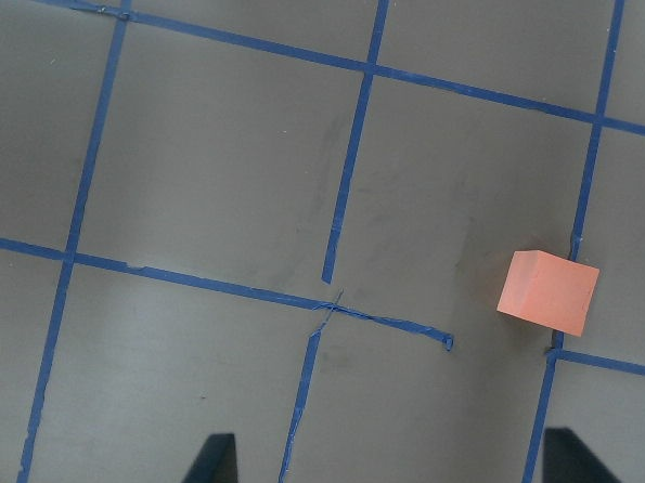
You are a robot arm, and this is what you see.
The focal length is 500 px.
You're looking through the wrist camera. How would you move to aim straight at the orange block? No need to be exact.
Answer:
Right: 6 inches, up: 0 inches.
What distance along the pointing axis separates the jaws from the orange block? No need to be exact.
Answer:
Around 11 inches.
